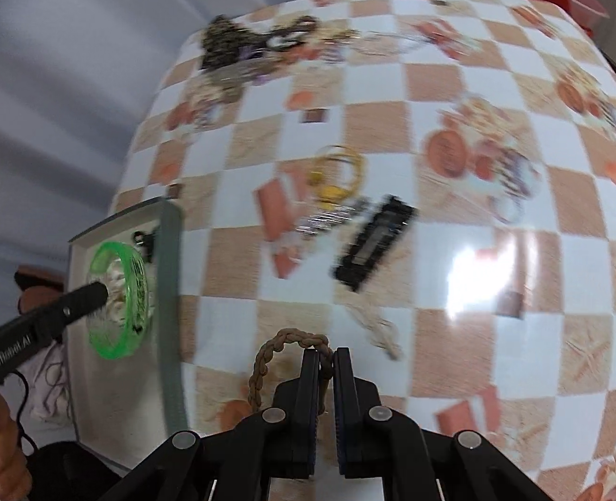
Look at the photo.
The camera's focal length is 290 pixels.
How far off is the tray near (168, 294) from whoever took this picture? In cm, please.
25.9
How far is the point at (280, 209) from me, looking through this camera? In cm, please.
25.9
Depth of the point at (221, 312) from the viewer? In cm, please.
25.2
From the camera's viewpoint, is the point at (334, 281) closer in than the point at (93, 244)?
yes
